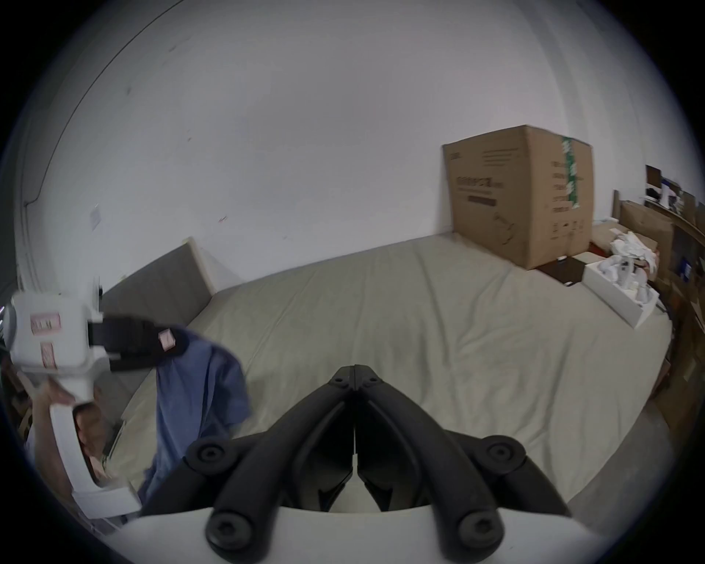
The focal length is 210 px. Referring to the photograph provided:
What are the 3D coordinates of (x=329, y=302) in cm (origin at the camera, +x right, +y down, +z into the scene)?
(-7.8, 6.6, 69.6)

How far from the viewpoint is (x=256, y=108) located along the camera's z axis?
29.17 inches

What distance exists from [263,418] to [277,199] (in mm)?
961

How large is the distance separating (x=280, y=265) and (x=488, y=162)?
3.698ft

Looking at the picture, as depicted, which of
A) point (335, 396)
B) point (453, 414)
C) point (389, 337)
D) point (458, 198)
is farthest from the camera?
point (458, 198)

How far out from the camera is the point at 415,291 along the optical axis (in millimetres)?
630

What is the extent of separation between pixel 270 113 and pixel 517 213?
3.858 feet

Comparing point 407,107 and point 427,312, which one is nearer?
point 427,312

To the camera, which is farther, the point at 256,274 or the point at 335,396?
the point at 256,274

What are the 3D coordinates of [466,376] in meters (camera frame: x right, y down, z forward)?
(0.214, 0.175, 0.328)

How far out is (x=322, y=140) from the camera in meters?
0.860

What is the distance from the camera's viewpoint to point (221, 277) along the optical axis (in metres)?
1.118

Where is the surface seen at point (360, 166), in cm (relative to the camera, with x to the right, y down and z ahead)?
(4.0, -57.2, 93.0)

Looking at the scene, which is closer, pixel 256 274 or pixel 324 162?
pixel 324 162

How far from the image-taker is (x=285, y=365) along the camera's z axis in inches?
18.39

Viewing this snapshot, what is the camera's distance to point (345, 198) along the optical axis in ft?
3.269

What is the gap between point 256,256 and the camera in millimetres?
1087

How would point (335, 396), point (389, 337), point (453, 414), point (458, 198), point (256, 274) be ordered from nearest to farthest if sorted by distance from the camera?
point (335, 396)
point (453, 414)
point (389, 337)
point (458, 198)
point (256, 274)

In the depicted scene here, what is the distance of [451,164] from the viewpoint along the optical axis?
890mm

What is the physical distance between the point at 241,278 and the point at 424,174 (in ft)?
3.883

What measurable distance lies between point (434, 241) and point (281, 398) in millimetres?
959

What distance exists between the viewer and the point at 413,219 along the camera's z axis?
3.485 feet

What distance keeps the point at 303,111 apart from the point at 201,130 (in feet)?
1.930
